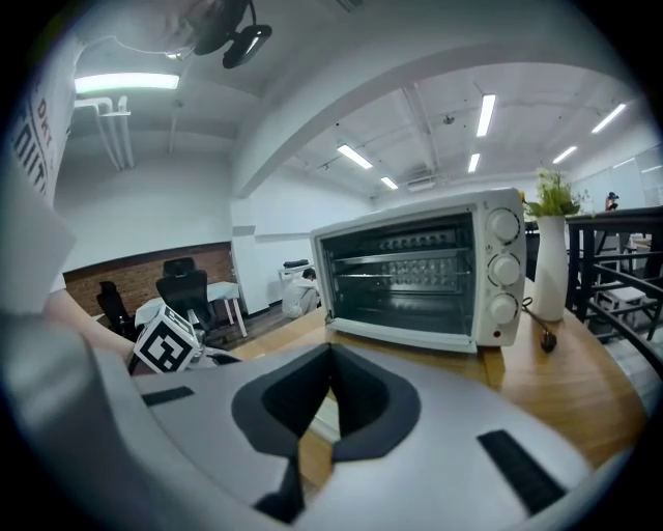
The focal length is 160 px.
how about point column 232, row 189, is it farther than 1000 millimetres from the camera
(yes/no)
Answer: yes
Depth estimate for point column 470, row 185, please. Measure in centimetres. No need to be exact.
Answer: 375 centimetres
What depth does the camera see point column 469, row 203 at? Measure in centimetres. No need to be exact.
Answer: 17 centimetres
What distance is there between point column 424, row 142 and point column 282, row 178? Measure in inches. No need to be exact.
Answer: 142 inches
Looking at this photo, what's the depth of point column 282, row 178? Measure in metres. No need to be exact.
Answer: 3.09 metres
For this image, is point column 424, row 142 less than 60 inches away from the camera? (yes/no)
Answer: no
